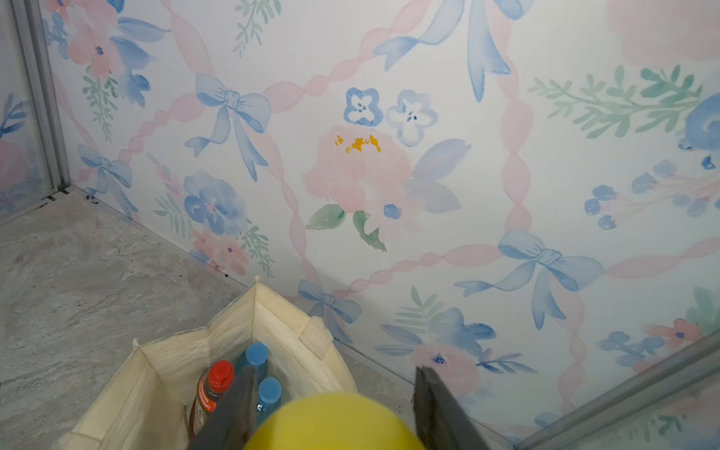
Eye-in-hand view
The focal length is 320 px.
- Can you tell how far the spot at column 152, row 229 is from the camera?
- Around 73.3 centimetres.
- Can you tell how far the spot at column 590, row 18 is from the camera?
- Around 35.8 centimetres.
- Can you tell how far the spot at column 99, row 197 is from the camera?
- Around 73.2 centimetres.
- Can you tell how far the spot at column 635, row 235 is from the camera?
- Around 47.0 centimetres.
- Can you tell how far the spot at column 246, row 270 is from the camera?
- Around 71.9 centimetres.
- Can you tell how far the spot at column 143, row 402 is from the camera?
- Around 37.2 centimetres.
